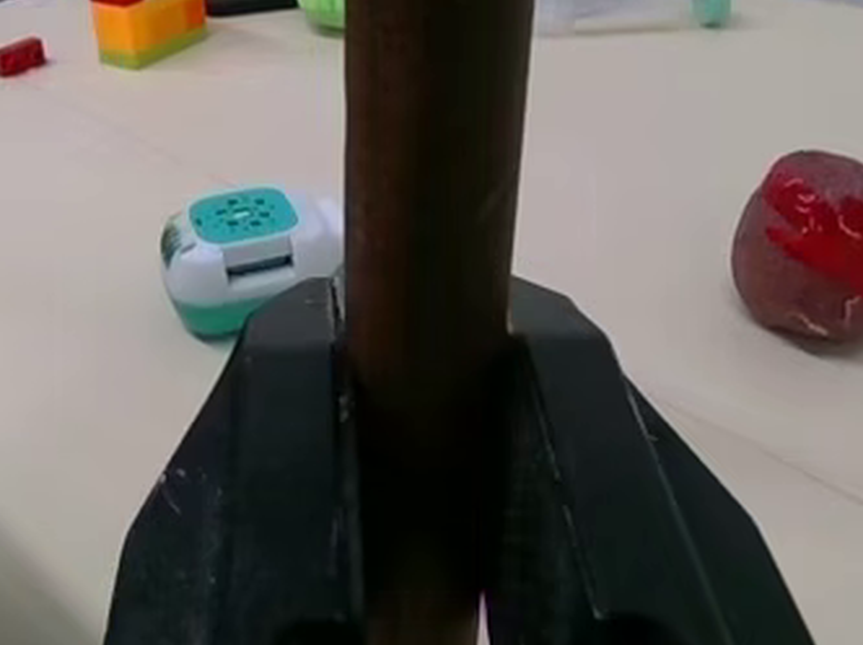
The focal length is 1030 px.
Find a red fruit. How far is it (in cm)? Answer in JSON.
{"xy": [820, 244], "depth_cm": 30.1}
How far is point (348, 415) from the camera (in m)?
0.072
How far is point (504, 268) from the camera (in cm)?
7.3
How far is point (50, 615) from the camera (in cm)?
24.6
